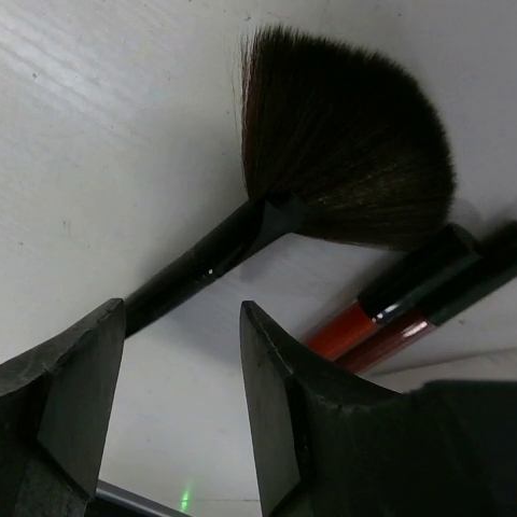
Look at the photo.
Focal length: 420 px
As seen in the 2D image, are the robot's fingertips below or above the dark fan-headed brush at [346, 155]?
below
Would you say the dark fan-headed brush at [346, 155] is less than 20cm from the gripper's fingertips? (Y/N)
Y
